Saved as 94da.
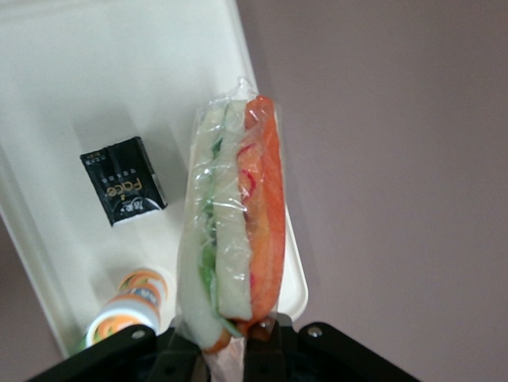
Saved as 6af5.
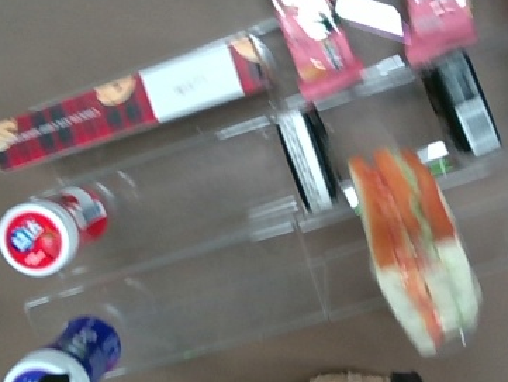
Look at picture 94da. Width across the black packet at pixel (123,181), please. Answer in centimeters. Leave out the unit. 5.5
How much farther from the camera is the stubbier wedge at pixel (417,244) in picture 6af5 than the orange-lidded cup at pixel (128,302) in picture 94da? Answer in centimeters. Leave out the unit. 4.7
